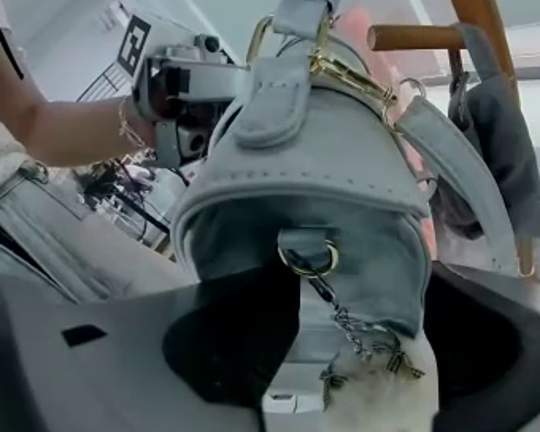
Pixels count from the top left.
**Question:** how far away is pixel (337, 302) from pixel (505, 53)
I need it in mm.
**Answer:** ~213 mm

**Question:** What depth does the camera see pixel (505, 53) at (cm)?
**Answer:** ~9.3 cm

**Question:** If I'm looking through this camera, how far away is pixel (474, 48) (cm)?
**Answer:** ~9.6 cm

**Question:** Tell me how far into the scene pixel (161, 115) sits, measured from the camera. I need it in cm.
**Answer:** ~22.9 cm

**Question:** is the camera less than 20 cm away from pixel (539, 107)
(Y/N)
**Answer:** N

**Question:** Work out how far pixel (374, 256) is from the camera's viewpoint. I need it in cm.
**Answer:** ~8.5 cm

